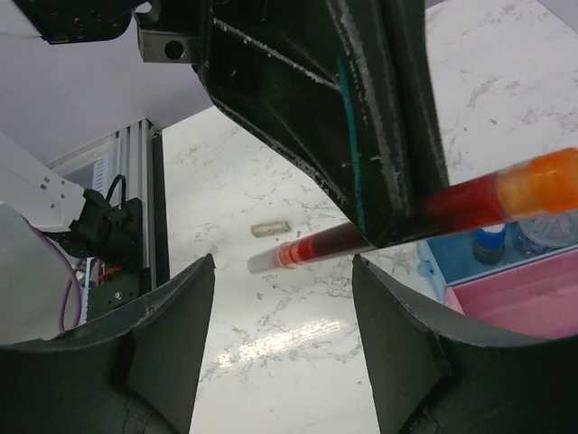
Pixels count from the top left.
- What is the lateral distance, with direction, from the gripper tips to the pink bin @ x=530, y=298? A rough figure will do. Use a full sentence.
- The arm's lateral step to align the jaws with the pink bin is 0.27 m right.
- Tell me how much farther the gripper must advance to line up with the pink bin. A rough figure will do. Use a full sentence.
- Projected onto the approach axis, the distance from the fingertips to the pink bin comes to 0.10 m.
